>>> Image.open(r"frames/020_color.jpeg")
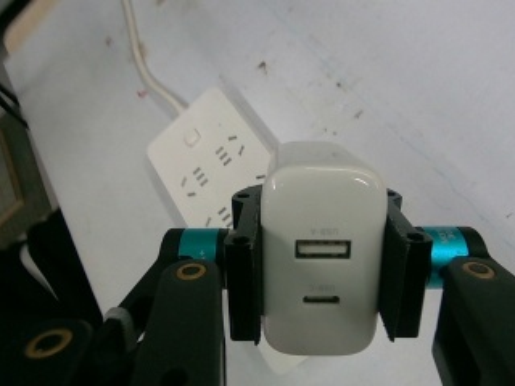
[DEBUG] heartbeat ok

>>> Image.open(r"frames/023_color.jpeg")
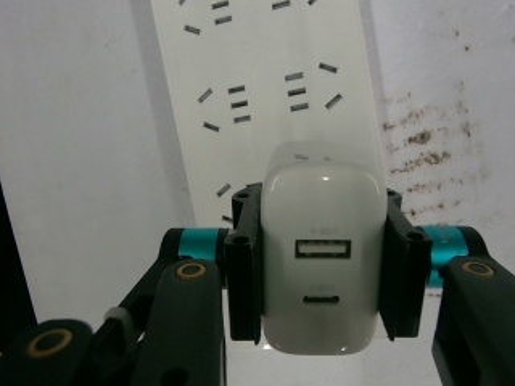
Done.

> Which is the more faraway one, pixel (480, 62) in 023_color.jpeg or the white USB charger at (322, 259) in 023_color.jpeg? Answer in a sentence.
Checking pixel (480, 62) in 023_color.jpeg against the white USB charger at (322, 259) in 023_color.jpeg, the farther from the camera turns out to be pixel (480, 62) in 023_color.jpeg.
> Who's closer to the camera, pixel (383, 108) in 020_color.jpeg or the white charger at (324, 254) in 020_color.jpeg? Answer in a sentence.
Looking at pixel (383, 108) in 020_color.jpeg and the white charger at (324, 254) in 020_color.jpeg, the camera sits closer to the white charger at (324, 254) in 020_color.jpeg.
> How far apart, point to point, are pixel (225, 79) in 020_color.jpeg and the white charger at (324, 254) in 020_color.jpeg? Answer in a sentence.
The Euclidean distance from pixel (225, 79) in 020_color.jpeg to the white charger at (324, 254) in 020_color.jpeg measures 275 millimetres.
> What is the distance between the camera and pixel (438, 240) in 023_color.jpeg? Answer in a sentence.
Judging by eye, pixel (438, 240) in 023_color.jpeg is 83 millimetres from the camera.
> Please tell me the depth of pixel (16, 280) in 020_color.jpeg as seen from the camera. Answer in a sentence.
Seen from the camera, pixel (16, 280) in 020_color.jpeg lies at a depth of 481 millimetres.
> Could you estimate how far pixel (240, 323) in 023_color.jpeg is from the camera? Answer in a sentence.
From where the picture was taken, pixel (240, 323) in 023_color.jpeg is about 84 millimetres away.
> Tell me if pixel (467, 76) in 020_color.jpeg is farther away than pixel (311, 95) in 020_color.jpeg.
no
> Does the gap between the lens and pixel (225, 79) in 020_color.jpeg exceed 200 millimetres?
yes
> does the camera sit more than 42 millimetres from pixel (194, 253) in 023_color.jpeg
yes
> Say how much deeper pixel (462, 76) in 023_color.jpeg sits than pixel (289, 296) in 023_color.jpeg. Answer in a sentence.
Measured from the camera, pixel (462, 76) in 023_color.jpeg sits behind pixel (289, 296) in 023_color.jpeg by 65 millimetres.
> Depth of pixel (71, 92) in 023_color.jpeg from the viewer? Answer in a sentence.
The range from the camera to pixel (71, 92) in 023_color.jpeg is 201 millimetres.
